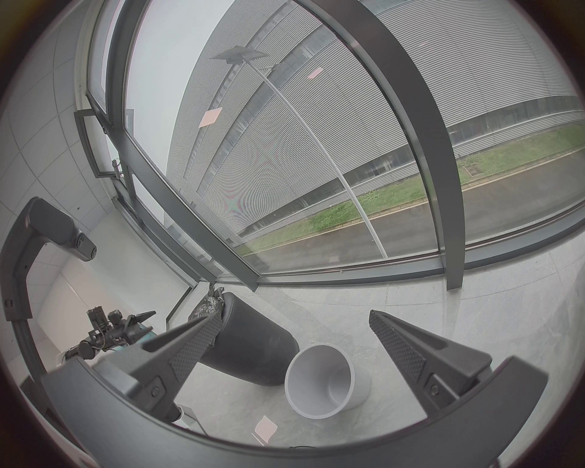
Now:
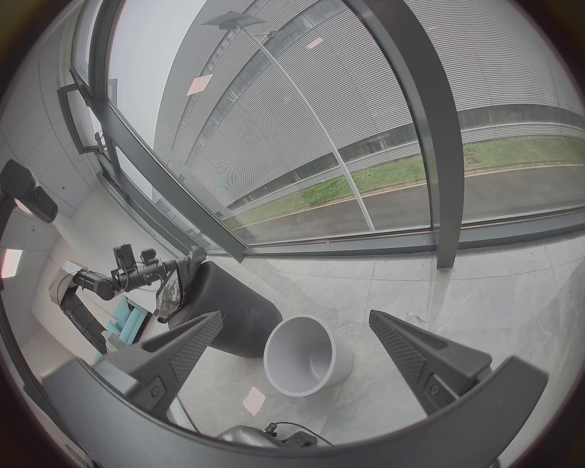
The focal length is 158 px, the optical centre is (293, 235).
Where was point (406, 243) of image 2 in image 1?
[416, 269]
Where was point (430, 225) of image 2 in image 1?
[437, 248]
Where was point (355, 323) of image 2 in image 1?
[371, 349]
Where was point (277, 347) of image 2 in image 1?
[296, 374]
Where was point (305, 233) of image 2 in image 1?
[319, 263]
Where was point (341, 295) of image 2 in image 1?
[356, 322]
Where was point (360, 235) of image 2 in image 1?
[372, 263]
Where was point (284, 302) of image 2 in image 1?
[300, 330]
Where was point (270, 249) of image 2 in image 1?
[284, 278]
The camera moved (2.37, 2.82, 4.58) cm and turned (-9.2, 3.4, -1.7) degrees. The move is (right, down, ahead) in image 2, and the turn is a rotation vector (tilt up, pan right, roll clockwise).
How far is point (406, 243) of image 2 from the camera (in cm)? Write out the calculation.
Same point in image 1: (416, 269)
Lens distortion: too large to triangulate
Depth by eye ~ 56.0 cm
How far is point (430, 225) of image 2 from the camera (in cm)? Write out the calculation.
Same point in image 1: (437, 248)
Lens distortion: too large to triangulate
Depth by eye ~ 50.8 cm
